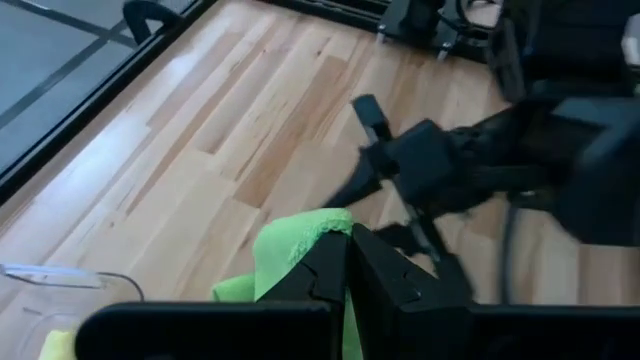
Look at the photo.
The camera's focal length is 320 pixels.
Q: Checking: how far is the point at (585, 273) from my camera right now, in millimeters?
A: 352 millimeters
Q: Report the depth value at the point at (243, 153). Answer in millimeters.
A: 419 millimeters
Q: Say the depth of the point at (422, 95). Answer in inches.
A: 19.1 inches
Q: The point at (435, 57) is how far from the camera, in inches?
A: 20.9 inches
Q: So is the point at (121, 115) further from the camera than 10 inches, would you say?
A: Yes
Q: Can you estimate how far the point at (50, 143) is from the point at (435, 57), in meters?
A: 0.565 meters
